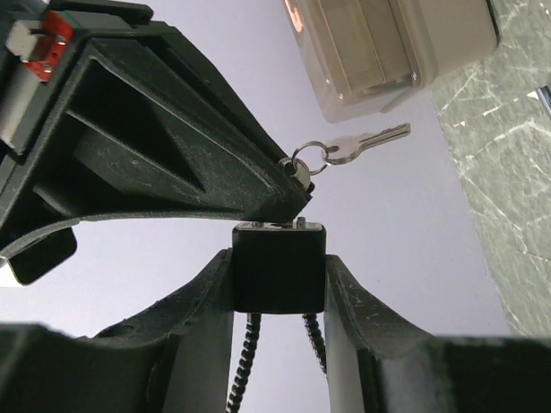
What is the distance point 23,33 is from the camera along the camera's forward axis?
10.7cm

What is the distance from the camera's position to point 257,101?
731 millimetres

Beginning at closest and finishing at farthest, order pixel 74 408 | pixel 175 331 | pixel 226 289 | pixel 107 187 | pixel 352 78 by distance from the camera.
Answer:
pixel 74 408, pixel 175 331, pixel 226 289, pixel 107 187, pixel 352 78

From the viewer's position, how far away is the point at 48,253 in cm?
21.6

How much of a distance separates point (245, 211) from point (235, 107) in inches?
1.59

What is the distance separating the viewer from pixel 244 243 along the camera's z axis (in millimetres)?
134

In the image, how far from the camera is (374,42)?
1.524ft

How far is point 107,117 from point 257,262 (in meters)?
0.069

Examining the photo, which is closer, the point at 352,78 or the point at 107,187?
the point at 107,187

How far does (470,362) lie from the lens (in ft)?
0.102

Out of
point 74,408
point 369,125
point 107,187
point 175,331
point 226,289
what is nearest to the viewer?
point 74,408

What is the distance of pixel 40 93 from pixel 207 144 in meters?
0.050

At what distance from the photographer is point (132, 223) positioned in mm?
753

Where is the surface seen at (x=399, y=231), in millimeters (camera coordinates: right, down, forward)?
(238, 48, 730)

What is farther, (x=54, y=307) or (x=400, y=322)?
(x=54, y=307)

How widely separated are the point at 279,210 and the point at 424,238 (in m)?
0.660

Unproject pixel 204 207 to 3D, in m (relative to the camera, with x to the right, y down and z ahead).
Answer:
(-0.025, 0.000, 0.142)

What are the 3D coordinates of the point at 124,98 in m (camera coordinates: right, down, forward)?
(-0.050, -0.036, 0.132)

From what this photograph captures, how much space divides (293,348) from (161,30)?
70.0cm

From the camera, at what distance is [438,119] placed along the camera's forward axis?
2.333 ft

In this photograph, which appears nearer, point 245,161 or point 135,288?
point 245,161

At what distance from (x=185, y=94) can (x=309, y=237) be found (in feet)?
0.204

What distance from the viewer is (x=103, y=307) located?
0.765 meters
